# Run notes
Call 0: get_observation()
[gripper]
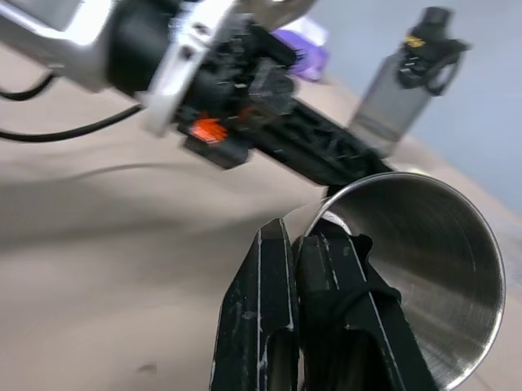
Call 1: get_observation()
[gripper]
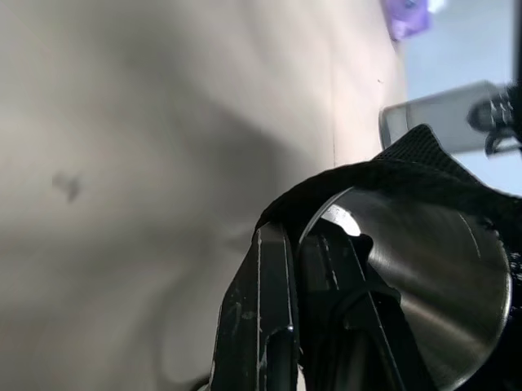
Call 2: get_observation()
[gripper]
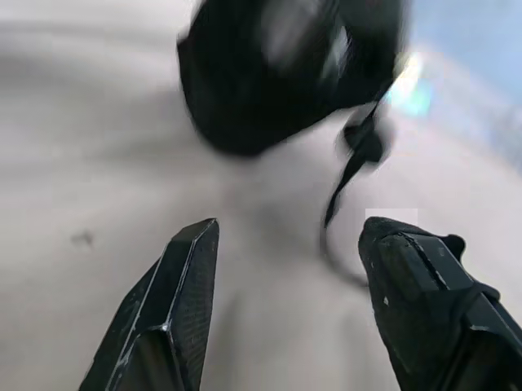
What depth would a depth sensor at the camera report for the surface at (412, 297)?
Looks like 67 mm.

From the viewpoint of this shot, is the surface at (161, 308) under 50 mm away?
No

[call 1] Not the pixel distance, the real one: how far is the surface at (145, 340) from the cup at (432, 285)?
Estimated: 100 mm.

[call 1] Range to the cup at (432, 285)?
Maybe 111 mm.

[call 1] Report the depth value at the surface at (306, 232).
Estimated at 79 mm.

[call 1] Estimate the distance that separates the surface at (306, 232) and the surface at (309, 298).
approx 19 mm

